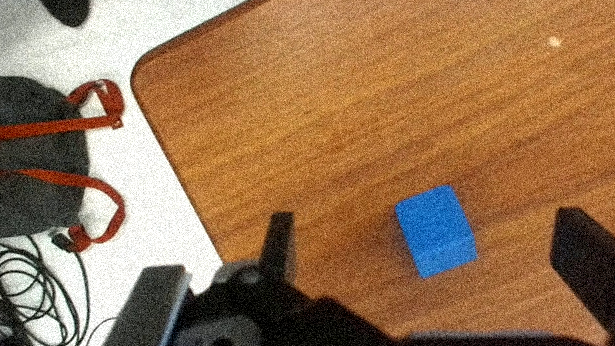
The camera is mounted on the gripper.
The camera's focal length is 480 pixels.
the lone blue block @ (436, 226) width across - 1 inch
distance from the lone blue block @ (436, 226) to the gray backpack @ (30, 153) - 37 inches
